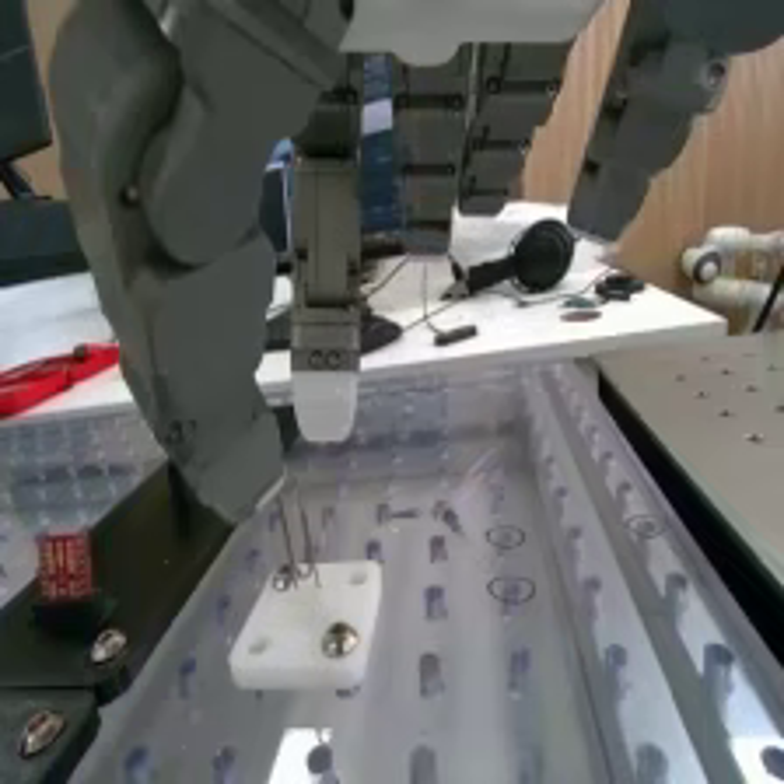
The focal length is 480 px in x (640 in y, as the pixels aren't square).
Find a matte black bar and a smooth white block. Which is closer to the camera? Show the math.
Matte black bar: pixel (131, 568), depth ≈ 18.2 cm
Smooth white block: pixel (302, 635), depth ≈ 13.9 cm
Depths: 13.9 < 18.2
Closer to the camera: smooth white block
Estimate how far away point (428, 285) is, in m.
1.133
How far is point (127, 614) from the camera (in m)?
0.159
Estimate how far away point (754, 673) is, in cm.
11.4
